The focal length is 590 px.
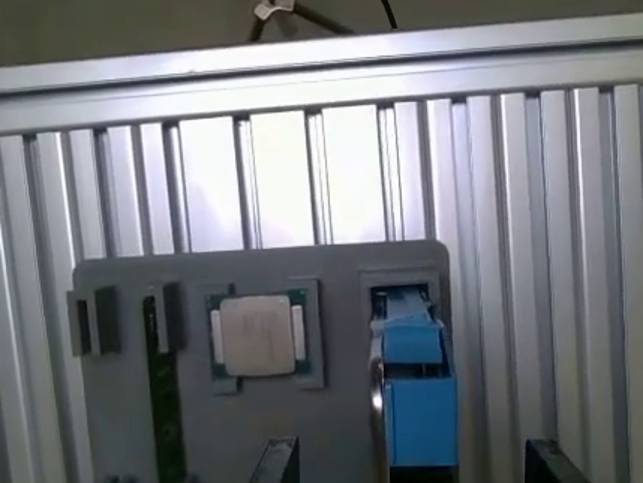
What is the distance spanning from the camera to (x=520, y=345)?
0.316 meters

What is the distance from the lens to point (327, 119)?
0.324 m

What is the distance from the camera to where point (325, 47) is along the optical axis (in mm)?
321

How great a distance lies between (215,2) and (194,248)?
0.837m

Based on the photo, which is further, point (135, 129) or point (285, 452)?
point (135, 129)

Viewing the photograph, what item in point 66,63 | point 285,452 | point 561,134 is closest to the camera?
point 285,452

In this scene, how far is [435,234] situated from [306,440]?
0.133 metres

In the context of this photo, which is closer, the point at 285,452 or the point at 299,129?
the point at 285,452

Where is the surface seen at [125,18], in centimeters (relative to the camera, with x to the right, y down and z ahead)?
(-33.7, -38.3, 107.0)

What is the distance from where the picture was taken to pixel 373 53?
318 mm

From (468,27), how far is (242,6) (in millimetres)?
810

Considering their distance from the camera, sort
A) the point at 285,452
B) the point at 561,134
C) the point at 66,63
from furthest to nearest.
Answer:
1. the point at 66,63
2. the point at 561,134
3. the point at 285,452

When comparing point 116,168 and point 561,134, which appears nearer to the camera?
point 561,134

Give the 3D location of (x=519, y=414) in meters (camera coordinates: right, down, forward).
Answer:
(0.110, 0.096, 0.317)

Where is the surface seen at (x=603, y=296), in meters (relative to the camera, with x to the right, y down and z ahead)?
(0.154, 0.030, 0.312)

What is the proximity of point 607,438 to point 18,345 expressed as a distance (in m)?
0.337

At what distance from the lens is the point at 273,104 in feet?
1.067

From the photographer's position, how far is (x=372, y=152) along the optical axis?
32.2cm

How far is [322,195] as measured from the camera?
326 mm

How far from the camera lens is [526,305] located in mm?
316

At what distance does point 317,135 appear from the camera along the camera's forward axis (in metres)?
0.326

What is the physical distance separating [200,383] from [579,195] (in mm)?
230

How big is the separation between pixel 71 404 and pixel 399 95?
25.2cm
